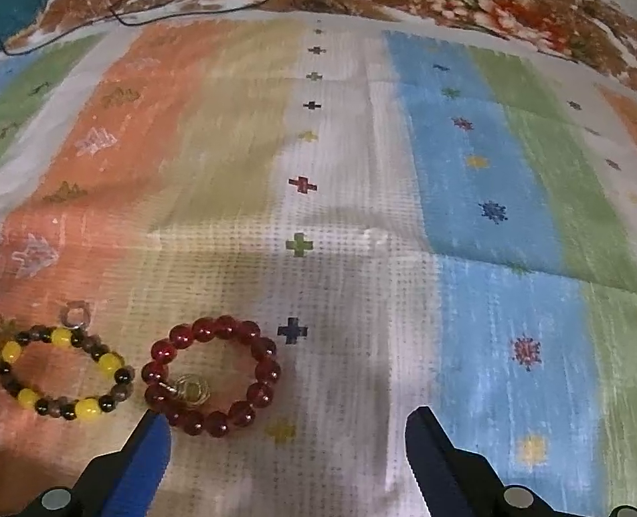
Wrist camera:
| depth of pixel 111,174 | 30 cm |
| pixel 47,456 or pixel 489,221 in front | pixel 47,456 |
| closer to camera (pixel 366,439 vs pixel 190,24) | pixel 366,439 |
